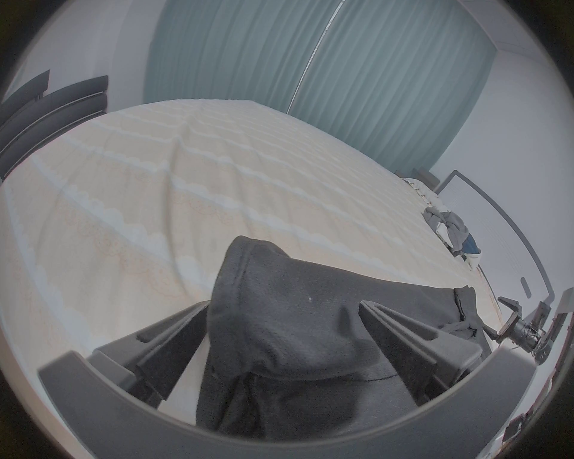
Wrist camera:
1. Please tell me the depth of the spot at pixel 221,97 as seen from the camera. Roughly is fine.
Measured from the camera, the spot at pixel 221,97 is 107 cm away.
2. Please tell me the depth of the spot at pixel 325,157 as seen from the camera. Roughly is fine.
Measured from the camera, the spot at pixel 325,157 is 42 cm away.
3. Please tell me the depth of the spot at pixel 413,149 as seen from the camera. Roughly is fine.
Measured from the camera, the spot at pixel 413,149 is 124 cm away.
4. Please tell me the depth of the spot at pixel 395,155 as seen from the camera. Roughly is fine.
Measured from the camera, the spot at pixel 395,155 is 133 cm away.
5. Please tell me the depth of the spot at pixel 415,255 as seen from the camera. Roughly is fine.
Measured from the camera, the spot at pixel 415,255 is 25 cm away.
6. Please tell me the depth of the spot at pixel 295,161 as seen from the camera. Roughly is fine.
Measured from the camera, the spot at pixel 295,161 is 30 cm away.
